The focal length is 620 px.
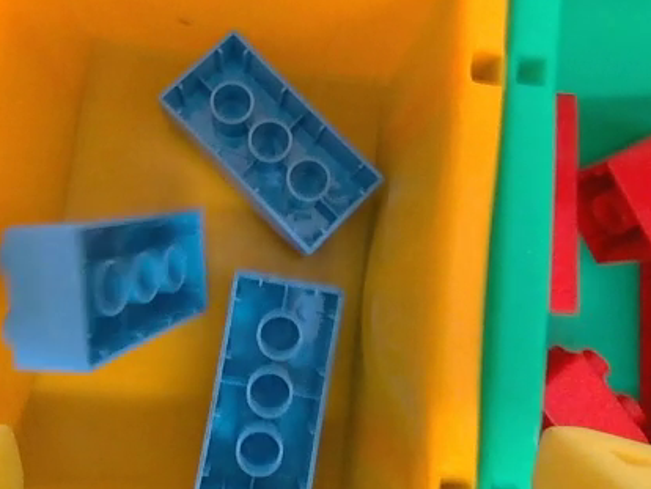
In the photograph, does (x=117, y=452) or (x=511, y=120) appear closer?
(x=511, y=120)

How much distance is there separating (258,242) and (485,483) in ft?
0.331

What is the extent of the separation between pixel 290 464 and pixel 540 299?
0.275 ft

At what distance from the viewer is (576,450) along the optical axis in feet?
0.284

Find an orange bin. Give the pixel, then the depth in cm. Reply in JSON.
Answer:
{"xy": [433, 241], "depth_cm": 13.6}

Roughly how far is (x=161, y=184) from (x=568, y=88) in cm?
12.8

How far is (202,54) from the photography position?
196mm

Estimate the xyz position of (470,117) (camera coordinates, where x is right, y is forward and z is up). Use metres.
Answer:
(0.031, 0.133, 0.027)

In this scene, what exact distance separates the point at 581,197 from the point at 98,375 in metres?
0.162

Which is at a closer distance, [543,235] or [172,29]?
[543,235]

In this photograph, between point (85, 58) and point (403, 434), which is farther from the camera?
point (85, 58)

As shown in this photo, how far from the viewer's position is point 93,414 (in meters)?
0.186

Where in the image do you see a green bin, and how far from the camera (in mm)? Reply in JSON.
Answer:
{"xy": [530, 209], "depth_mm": 133}

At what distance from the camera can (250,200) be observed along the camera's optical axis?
181 millimetres

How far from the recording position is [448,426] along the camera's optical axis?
0.415 feet

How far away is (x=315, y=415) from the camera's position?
0.570ft

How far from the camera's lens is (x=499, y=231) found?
132mm

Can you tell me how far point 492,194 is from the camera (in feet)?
0.439

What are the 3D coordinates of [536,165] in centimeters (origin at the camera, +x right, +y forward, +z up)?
(4.4, 13.4, 1.7)
